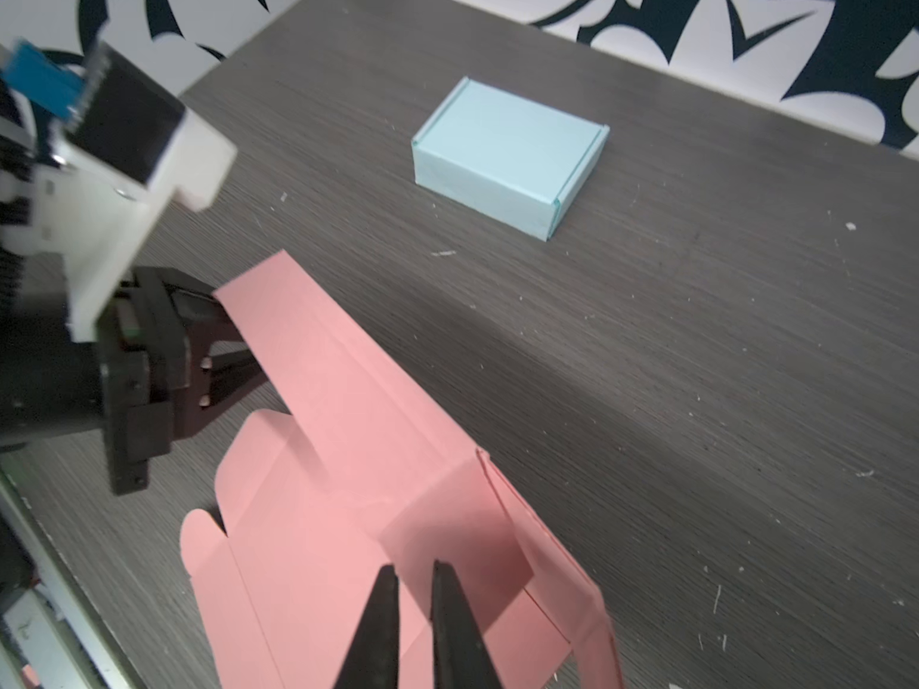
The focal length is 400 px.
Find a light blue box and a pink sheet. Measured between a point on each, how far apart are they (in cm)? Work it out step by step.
Light blue box: pixel (508, 155), depth: about 36.5 cm
Pink sheet: pixel (356, 483), depth: about 11.9 cm
Difference in the image plane: about 22.9 cm
Depth difference = 36.5 - 11.9 = 24.6 cm
Total distance = sqrt(difference in the image plane^2 + depth difference^2) = sqrt(22.9^2 + 24.6^2) = 33.6 cm
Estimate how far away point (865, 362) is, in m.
0.30
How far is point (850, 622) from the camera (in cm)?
24.1
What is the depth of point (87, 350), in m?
0.16
